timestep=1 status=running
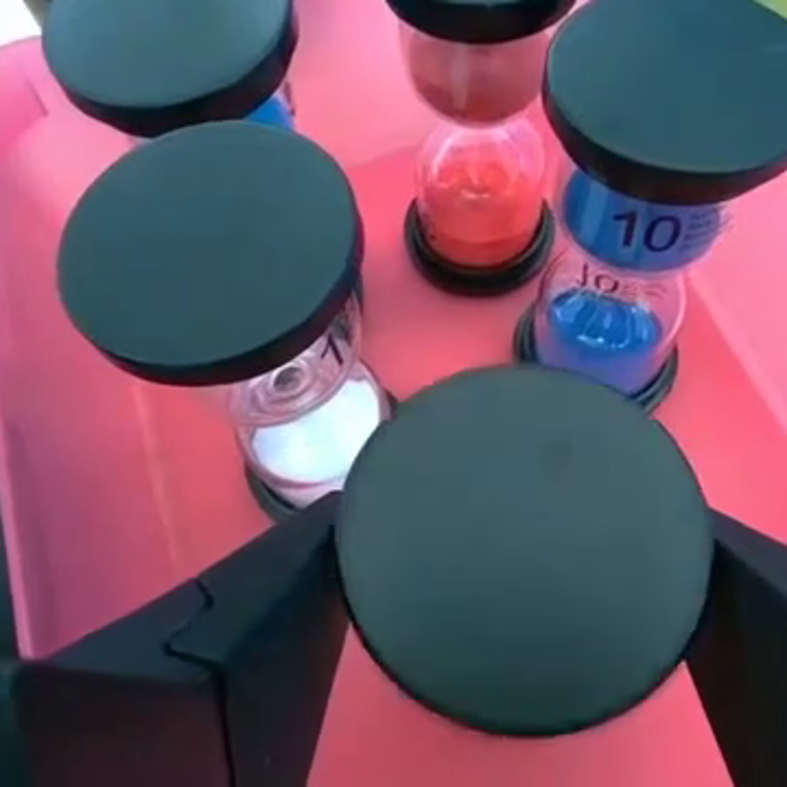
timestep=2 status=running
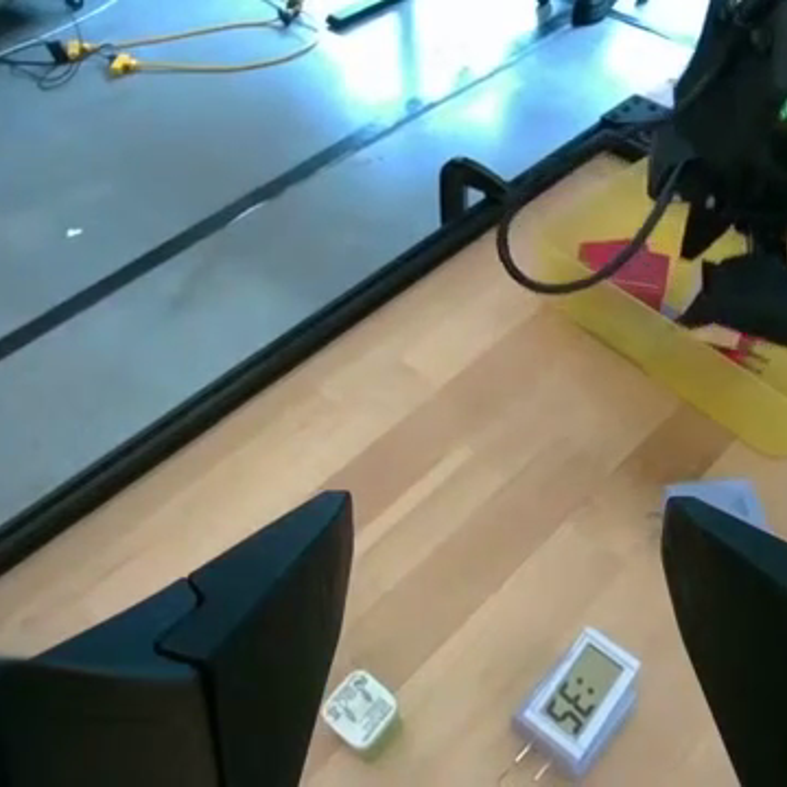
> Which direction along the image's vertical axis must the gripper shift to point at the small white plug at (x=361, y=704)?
Go down.
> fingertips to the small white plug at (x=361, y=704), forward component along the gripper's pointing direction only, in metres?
Still 0.198 m.
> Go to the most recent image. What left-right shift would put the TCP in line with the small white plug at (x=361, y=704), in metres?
Probably 0.052 m left.
